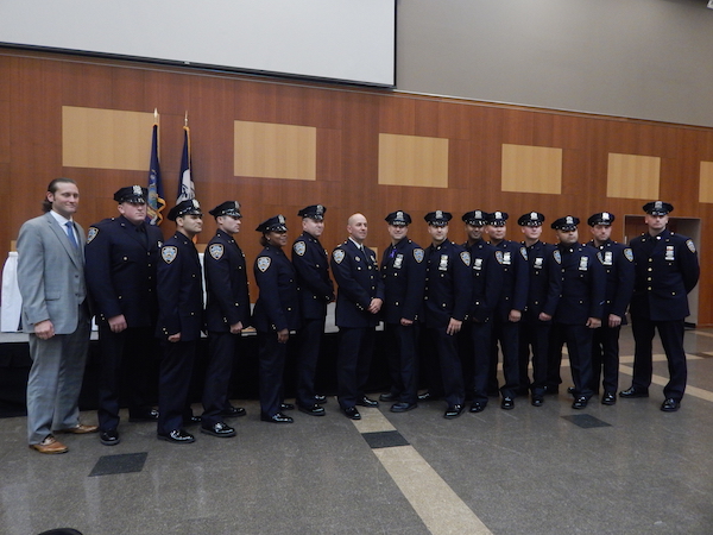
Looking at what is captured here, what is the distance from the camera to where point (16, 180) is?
4.92 metres

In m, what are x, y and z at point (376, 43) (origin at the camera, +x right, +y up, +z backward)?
(0.26, 3.01, -5.86)

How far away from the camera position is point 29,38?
481cm

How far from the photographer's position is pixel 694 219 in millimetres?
7535

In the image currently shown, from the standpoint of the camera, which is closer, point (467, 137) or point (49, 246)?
point (49, 246)

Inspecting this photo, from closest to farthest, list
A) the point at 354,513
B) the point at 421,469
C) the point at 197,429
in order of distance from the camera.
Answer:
the point at 354,513 → the point at 421,469 → the point at 197,429

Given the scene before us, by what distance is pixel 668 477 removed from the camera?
7.88ft

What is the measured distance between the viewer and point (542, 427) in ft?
10.3

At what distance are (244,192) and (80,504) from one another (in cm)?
412

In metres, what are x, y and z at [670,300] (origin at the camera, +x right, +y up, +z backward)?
(2.56, -0.27, -3.55)

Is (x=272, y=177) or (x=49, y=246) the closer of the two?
(x=49, y=246)

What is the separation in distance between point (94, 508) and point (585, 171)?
7.41 metres

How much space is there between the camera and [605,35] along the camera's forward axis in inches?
274

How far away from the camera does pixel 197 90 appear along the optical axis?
541cm

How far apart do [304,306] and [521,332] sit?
200 centimetres

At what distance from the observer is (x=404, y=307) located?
3367 millimetres

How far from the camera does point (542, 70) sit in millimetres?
6723

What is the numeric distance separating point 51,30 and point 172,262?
13.2 feet

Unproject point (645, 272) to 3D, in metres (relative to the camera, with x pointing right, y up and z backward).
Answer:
(2.45, -0.05, -3.69)

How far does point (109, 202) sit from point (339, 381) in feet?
12.2

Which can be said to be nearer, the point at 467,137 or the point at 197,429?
the point at 197,429

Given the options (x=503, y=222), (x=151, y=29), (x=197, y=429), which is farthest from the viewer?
(x=151, y=29)

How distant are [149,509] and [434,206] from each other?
519 centimetres
